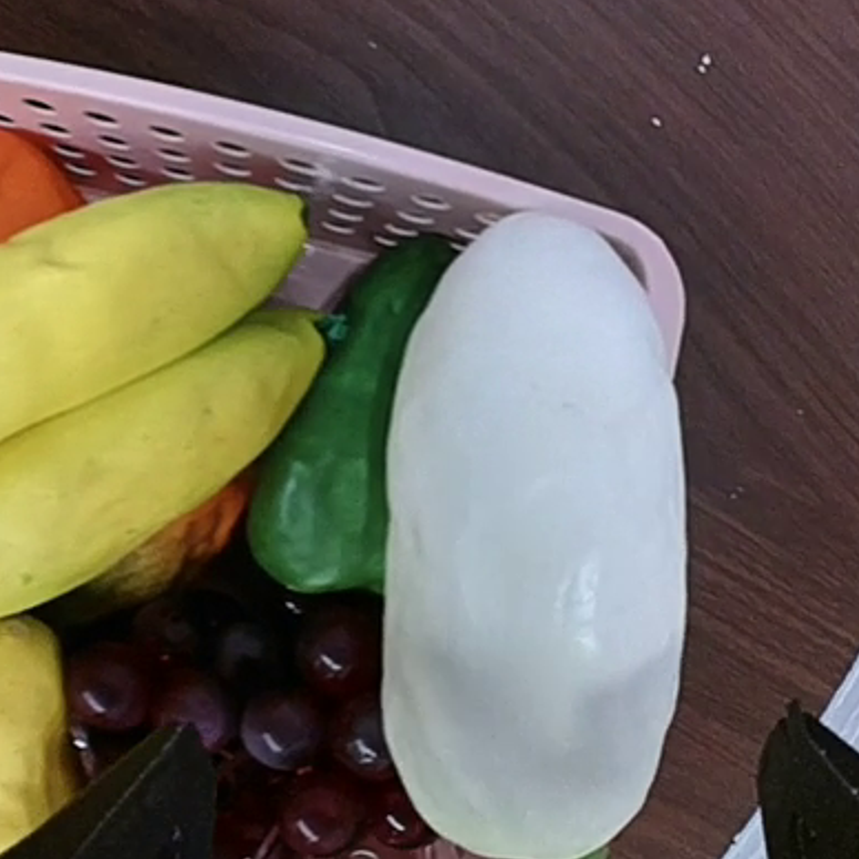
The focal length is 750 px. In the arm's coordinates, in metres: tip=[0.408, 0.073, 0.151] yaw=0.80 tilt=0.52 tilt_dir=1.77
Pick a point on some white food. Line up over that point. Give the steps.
White food: pixel (536, 483)
Where the gripper would land: (444, 704)
Error right in the image ≈ 0.015 m
Error up in the image ≈ 0.036 m
Image right, in the arm's axes = (cos(yaw), sin(yaw)) = (cos(0.80), sin(0.80)) = (0.697, 0.717)
Image up, in the arm's axes = (-sin(yaw), cos(yaw)) = (-0.717, 0.697)
Move = error right × image right + error up × image up = 0.015 × (0.697, 0.717) + 0.036 × (-0.717, 0.697) = (-0.015, 0.036) m
Goal = tip + move = (0.408, 0.073) + (-0.015, 0.036) = (0.393, 0.109) m
Distance to move = √((-0.015)² + 0.036²) = 0.039 m
Lined up before the move (within 0.02 m)? 0.039 ≥ 0.02, so no
